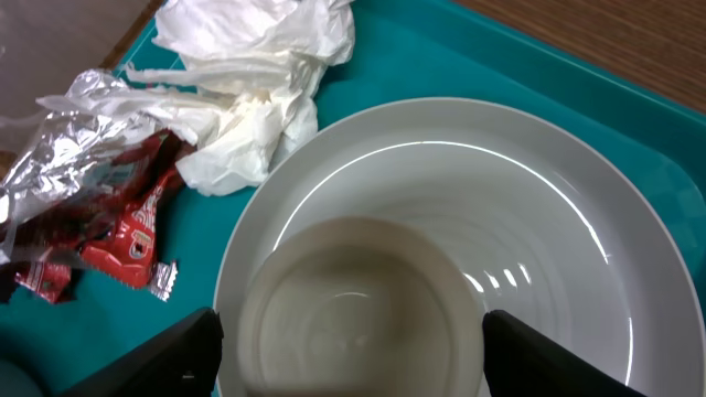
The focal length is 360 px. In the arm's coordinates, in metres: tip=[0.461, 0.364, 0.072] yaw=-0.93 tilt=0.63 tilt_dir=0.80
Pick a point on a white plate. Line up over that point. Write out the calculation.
White plate: pixel (457, 167)
Going straight down, the gripper lands at: (354, 320)
Gap right in the picture ≈ 0.042 m
Gap up in the picture ≈ 0.062 m
Picture right, in the arm's axes = (cos(yaw), sin(yaw)) = (cos(-0.93), sin(-0.93)) = (0.598, -0.802)
Picture up, in the arm's axes = (-sin(yaw), cos(yaw)) = (0.802, 0.598)
Move = gap right · picture right + gap up · picture up = 0.042 · (0.598, -0.802) + 0.062 · (0.802, 0.598) = (0.075, 0.003) m
Goal = tip + move = (0.461, 0.364) + (0.075, 0.003) = (0.536, 0.367) m
Length of the move = √(0.075² + 0.003²) = 0.075 m
Lined up before the move (within 0.02 m)? 0.075 ≥ 0.02, so no
